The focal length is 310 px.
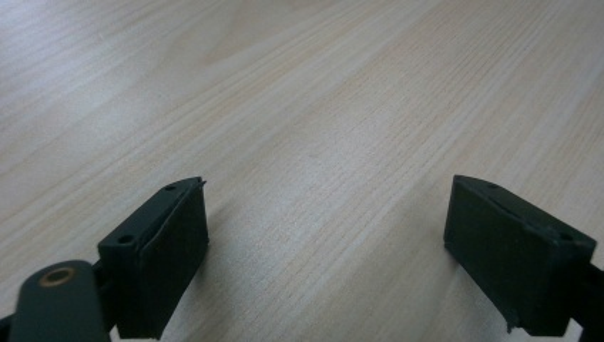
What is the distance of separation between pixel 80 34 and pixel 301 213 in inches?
5.72

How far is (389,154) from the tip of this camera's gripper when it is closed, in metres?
0.030

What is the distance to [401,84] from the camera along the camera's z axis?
0.140 m

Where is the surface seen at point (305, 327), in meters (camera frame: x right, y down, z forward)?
(0.001, 0.047, 0.092)

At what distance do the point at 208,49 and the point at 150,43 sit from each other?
0.097 feet

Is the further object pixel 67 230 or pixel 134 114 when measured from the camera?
pixel 134 114

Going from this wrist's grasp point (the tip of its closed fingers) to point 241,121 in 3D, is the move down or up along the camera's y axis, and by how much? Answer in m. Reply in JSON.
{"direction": "up", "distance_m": 0.028}

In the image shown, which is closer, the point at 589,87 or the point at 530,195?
the point at 530,195

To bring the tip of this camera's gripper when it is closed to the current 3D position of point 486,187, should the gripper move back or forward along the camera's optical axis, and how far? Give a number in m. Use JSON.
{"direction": "back", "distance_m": 0.034}

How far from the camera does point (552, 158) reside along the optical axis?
123mm

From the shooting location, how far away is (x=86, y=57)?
0.146m

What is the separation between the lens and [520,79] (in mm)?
143

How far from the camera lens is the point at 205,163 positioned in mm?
119

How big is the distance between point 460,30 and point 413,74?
0.044 metres

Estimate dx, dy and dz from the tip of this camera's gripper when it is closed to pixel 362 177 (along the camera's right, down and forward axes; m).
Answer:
(0.013, -0.005, 0.004)

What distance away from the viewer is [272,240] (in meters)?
0.105

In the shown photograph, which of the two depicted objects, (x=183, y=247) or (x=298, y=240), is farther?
(x=298, y=240)

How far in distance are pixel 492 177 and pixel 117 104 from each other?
0.156 meters

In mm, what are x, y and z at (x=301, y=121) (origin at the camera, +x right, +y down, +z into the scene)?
(0, -21, 129)

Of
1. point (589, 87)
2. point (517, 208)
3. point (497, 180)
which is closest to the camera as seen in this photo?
point (517, 208)

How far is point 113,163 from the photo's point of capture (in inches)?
4.65

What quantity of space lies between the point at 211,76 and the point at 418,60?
98mm

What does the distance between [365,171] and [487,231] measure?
5.1 centimetres

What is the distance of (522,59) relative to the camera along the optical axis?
0.150m

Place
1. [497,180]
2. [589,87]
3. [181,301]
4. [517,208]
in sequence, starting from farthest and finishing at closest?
[589,87] > [497,180] > [181,301] > [517,208]

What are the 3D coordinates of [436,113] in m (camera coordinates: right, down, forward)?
(0.058, -0.025, 0.133)

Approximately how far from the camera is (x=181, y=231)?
7.5 cm
